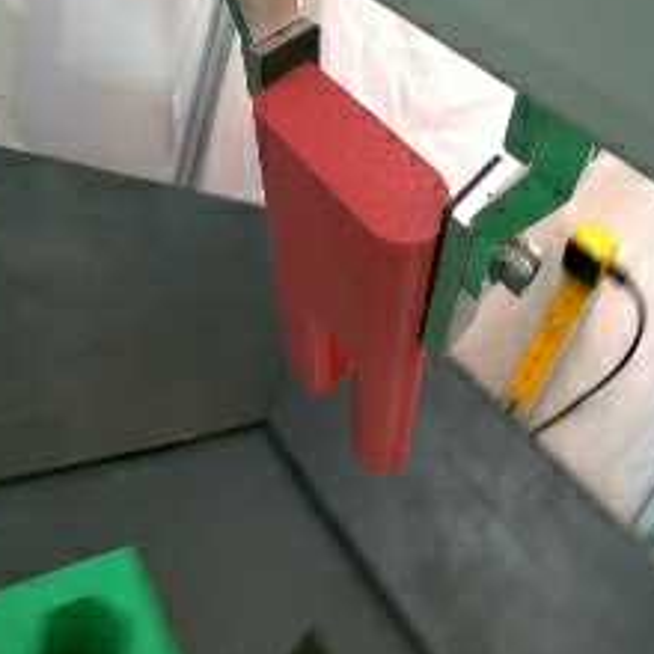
Along the viewing direction, how far away is the point at <441, 120>?
~69.2 cm.
the depth at the point at <54, 254>?
~41.0 cm.
Which is further into the scene, the point at <483, 610> or the point at <310, 194>?
The point at <483, 610>.
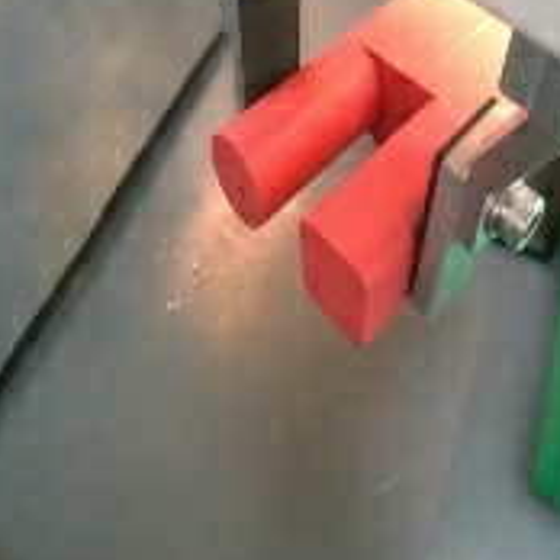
Along the viewing direction, how far away is the point at <265, 246>?
~27.0 cm.
the depth at the point at <146, 497>?
~21.5 cm.
Which is further into the scene, the point at <146, 94> or the point at <500, 294>?
The point at <146, 94>.
